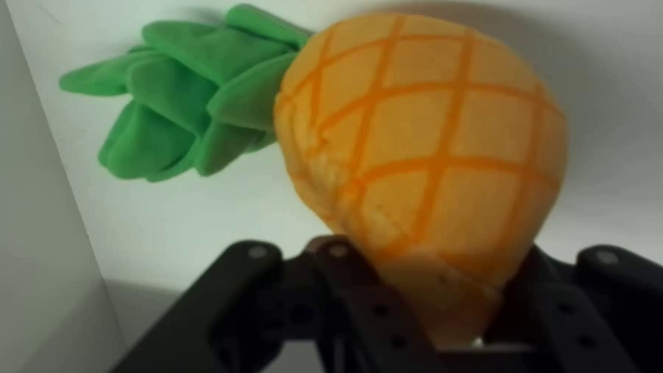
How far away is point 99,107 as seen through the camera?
21.0 cm

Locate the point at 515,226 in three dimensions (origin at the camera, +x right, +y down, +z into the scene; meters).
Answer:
(0.040, 0.009, 0.121)

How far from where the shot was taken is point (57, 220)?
0.240 m

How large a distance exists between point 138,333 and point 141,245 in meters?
0.082

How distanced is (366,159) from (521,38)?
0.248 ft

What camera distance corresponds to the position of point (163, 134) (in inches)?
7.10

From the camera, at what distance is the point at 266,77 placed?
165 millimetres

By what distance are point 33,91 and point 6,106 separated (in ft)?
0.050

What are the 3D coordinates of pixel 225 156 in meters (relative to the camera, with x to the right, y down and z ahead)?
(-0.036, -0.010, 0.179)

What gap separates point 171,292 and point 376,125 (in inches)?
7.84

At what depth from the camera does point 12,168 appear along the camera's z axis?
0.672ft

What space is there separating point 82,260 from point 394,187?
20.4 cm

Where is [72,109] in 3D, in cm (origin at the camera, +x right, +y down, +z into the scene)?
(-10.5, -3.1, 21.3)

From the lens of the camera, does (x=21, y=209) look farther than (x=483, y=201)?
Yes

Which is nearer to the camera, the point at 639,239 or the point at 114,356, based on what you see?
the point at 639,239

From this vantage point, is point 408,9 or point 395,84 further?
point 408,9

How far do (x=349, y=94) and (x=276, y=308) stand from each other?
0.178ft

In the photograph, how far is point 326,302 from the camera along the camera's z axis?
11.7cm

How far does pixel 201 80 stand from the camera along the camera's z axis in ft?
0.570

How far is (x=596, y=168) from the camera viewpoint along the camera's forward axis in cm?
19.3

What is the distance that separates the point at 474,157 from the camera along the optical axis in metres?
0.120

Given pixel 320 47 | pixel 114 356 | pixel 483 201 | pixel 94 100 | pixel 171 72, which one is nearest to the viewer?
pixel 483 201

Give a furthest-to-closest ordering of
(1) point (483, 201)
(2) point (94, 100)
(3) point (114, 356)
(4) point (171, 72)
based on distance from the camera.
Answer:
(3) point (114, 356) → (2) point (94, 100) → (4) point (171, 72) → (1) point (483, 201)
